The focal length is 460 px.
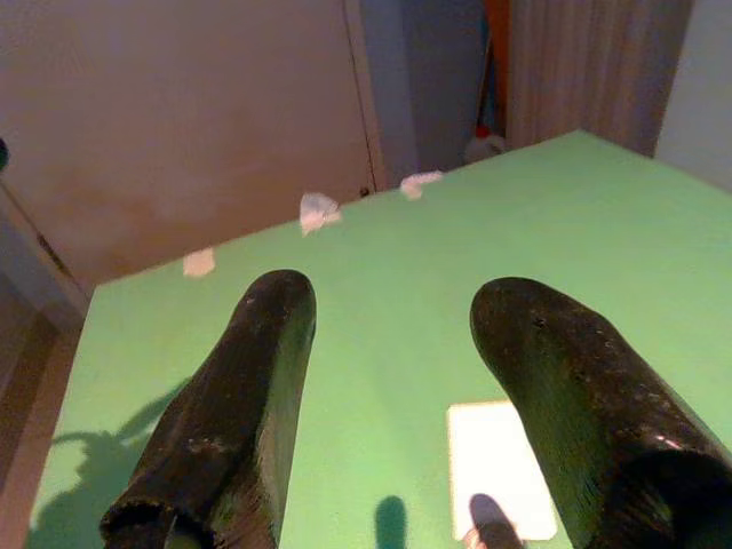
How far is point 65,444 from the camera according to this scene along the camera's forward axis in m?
0.344

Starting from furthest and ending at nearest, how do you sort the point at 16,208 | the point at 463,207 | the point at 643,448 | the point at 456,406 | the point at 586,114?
the point at 16,208 > the point at 586,114 > the point at 463,207 > the point at 456,406 > the point at 643,448

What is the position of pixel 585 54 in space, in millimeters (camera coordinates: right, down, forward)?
(334, -331, 705)

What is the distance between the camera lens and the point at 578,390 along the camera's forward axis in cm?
6.5

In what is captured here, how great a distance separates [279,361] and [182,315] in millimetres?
413

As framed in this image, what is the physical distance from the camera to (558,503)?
0.075 metres

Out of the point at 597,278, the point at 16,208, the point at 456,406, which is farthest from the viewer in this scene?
the point at 16,208

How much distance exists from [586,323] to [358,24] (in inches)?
42.94

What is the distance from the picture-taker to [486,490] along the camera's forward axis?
0.266 meters

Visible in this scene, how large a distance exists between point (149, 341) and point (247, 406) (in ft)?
1.352

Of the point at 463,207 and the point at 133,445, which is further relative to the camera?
the point at 463,207

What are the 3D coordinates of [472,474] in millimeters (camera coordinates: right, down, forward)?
(63, 120, 273)

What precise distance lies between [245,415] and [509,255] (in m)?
0.411

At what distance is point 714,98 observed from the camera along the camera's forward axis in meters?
0.417

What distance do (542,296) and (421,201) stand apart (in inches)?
18.38

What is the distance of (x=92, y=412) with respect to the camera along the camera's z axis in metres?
0.366

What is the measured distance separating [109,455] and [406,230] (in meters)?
0.333

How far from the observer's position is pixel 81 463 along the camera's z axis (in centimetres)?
32.9

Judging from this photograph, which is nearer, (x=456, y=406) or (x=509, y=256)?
(x=456, y=406)

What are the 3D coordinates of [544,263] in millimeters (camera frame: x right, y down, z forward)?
(163, -6, 424)

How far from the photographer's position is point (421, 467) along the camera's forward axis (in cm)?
28.6

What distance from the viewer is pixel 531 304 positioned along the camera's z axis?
0.269 feet
